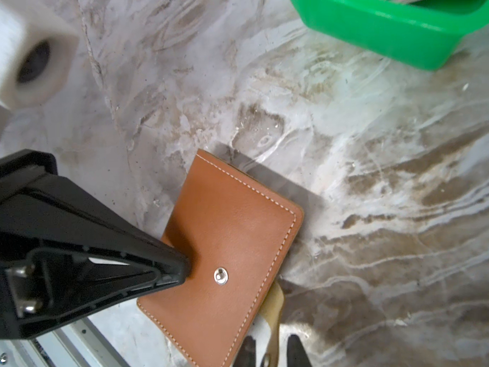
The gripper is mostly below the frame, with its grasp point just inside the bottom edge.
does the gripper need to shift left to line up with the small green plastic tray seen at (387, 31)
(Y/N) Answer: N
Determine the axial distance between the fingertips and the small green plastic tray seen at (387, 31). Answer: 0.055 m
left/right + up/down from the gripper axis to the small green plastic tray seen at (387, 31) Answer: right by 0.046 m, then up by 0.106 m
